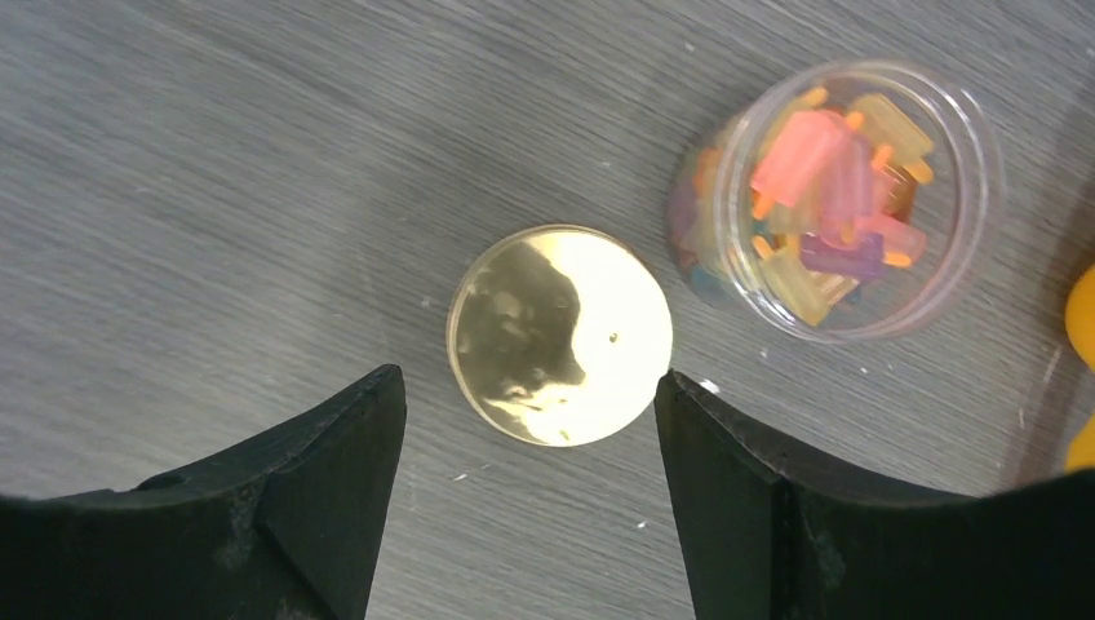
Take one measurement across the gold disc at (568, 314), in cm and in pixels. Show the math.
Real size: about 8.2 cm
Edge pixels: (509, 434), (608, 237)
Size in pixels = sqrt((608 - 509)^2 + (434 - 237)^2) = 220 px
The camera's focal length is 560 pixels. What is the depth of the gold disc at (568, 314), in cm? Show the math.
Distance from the camera = focal length * real size / size in pixels = 560 * 8.2 / 220 = 20.9 cm
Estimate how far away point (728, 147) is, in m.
0.165
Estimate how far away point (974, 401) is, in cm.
23.7
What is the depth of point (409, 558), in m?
0.226
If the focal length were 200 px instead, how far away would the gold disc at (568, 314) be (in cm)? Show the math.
Distance from the camera = focal length * real size / size in pixels = 200 * 8.2 / 220 = 7.5 cm
